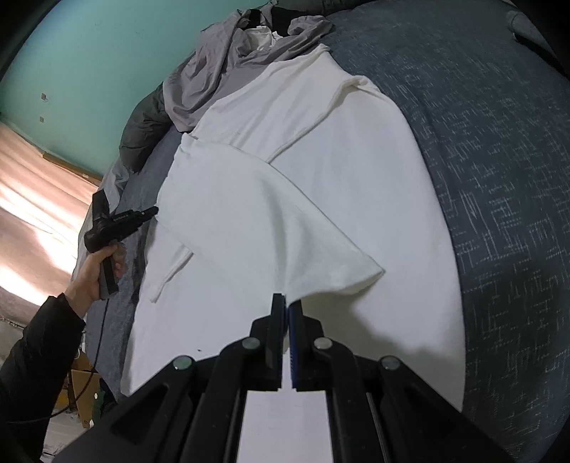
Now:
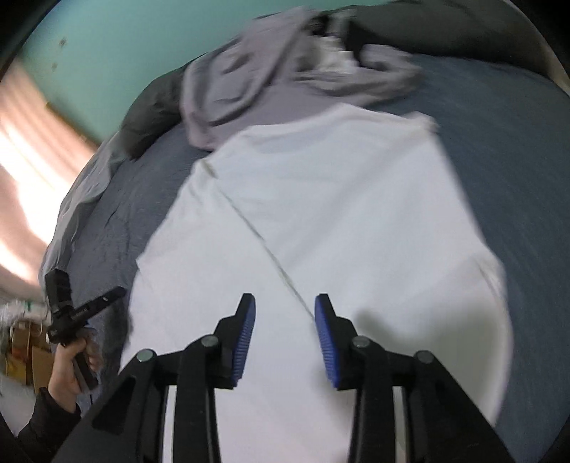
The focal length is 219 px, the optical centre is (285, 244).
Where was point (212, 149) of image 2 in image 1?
[193, 127]
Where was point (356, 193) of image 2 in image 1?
[276, 98]
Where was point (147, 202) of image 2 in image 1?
[154, 184]
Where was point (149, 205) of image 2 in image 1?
[156, 185]
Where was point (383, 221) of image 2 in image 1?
[291, 100]
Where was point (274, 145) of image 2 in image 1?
[232, 104]
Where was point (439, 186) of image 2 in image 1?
[325, 70]
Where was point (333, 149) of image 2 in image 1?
[266, 88]
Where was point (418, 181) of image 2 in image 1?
[313, 75]
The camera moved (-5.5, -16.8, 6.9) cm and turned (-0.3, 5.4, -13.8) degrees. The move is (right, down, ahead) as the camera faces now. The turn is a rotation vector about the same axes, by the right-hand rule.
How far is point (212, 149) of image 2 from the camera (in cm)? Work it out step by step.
Same point in image 1: (193, 127)
Lens distortion: too large to triangulate
Estimated depth ≈ 36.3 cm
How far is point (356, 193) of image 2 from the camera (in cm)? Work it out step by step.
Same point in image 1: (276, 98)
Lens distortion: too large to triangulate
Estimated depth ≈ 20.2 cm
